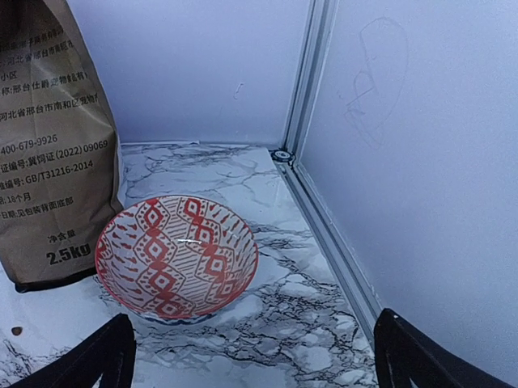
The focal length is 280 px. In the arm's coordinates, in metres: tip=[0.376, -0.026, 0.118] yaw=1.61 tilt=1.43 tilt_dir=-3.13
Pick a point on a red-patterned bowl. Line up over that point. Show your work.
Red-patterned bowl: at (176, 258)
Spot straight below the gripper: below the image
Error right in the image ≈ -0.055 m
Error up in the image ≈ 0.115 m
Image right, in the arm's axes = (cos(yaw), sin(yaw)) = (cos(1.61), sin(1.61)) = (-0.039, 0.999)
Image up, in the arm's axes = (-sin(yaw), cos(yaw)) = (-0.999, -0.039)
Move = error right × image right + error up × image up = -0.055 × (-0.039, 0.999) + 0.115 × (-0.999, -0.039) = (-0.113, -0.059) m
New position = tip + move = (0.376, -0.026) + (-0.113, -0.059) = (0.263, -0.085) m
Length of the move = √((-0.113)² + (-0.059)²) = 0.127 m
Lined up before the move (within 0.02 m)? 0.127 ≥ 0.02, so no
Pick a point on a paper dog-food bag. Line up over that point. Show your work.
Paper dog-food bag: at (60, 158)
Spot straight below the gripper: below the image
Error right in the image ≈ -0.128 m
Error up in the image ≈ 0.092 m
Image right, in the arm's axes = (cos(yaw), sin(yaw)) = (cos(1.61), sin(1.61)) = (-0.039, 0.999)
Image up, in the arm's axes = (-sin(yaw), cos(yaw)) = (-0.999, -0.039)
Move = error right × image right + error up × image up = -0.128 × (-0.039, 0.999) + 0.092 × (-0.999, -0.039) = (-0.087, -0.131) m
New position = tip + move = (0.376, -0.026) + (-0.087, -0.131) = (0.289, -0.157) m
Length of the move = √((-0.087)² + (-0.131)²) = 0.157 m
Lined up before the move (within 0.02 m)? 0.157 ≥ 0.02, so no
